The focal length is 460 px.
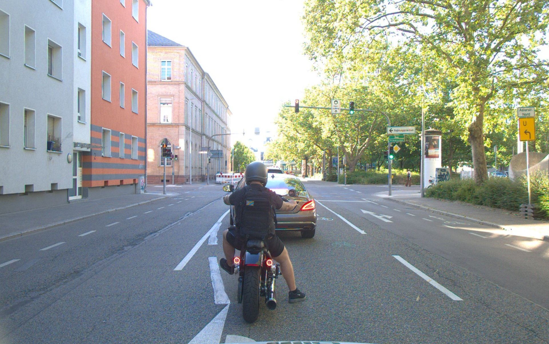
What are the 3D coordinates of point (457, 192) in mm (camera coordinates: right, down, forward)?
(8625, 895, 21678)

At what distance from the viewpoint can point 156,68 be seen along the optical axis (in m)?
48.2

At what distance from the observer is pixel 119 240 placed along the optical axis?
10455 millimetres

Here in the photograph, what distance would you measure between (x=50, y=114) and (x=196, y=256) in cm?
1222

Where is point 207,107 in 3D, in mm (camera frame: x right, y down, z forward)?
(-9197, -8393, 63070)

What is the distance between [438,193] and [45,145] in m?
19.0

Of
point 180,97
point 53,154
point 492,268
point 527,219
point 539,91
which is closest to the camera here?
point 492,268

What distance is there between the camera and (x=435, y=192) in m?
25.4

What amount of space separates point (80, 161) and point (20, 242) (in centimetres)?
1179

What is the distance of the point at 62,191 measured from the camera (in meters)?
19.1

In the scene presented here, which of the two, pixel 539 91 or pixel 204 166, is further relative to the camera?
pixel 204 166

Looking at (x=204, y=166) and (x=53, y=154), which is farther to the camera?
(x=204, y=166)

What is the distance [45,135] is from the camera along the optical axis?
17.3 m

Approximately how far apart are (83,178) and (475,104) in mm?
18531

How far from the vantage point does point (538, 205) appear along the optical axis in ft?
48.3

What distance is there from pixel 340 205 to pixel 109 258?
1401 centimetres

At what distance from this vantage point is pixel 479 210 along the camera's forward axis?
1806 centimetres

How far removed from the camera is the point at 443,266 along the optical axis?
765 cm

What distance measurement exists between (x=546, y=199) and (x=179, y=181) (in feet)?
125

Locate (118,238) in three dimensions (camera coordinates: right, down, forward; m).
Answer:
(-3.65, 1.49, 10.91)

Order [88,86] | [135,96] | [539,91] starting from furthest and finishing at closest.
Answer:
1. [135,96]
2. [539,91]
3. [88,86]

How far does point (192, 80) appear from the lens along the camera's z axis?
53693mm

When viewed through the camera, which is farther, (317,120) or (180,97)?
(317,120)
